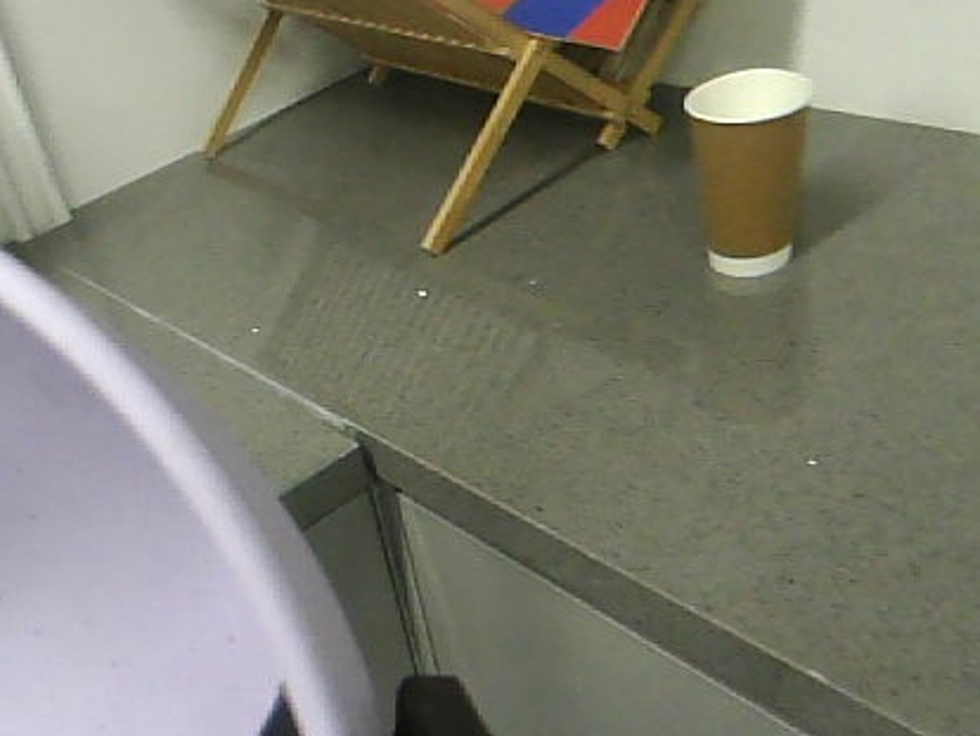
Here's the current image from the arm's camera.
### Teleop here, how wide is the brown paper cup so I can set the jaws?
The brown paper cup: about 6.9cm.

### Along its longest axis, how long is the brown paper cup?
It comes to about 15.1cm.

